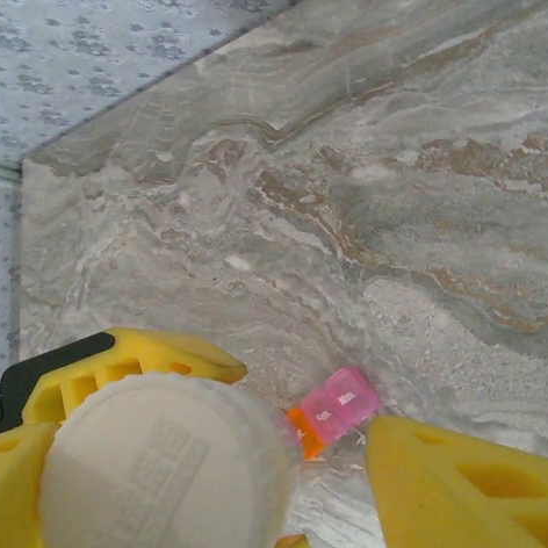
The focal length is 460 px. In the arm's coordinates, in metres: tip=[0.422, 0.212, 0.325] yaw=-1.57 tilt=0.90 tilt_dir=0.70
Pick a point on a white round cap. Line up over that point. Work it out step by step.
White round cap: pixel (166, 460)
Where the gripper would land: (218, 441)
Gap right in the picture ≈ 0.004 m
Gap up in the picture ≈ 0.000 m
Picture right, in the arm's axes = (cos(yaw), sin(yaw)) = (cos(-1.57), sin(-1.57)) = (0.001, -1.000)
Picture up, in the arm's axes = (-sin(yaw), cos(yaw)) = (1.000, 0.001)
Move = gap right × picture right + gap up × picture up = 0.004 × (0.001, -1.000) + 0.000 × (1.000, 0.001) = (0.000, -0.004) m
Goal = tip + move = (0.422, 0.212) + (0.000, -0.004) = (0.422, 0.208) m
Length of the move = √(0.000² + (-0.004)²) = 0.004 m
Already lined up (within 0.02 m)? 0.004 < 0.02, so yes
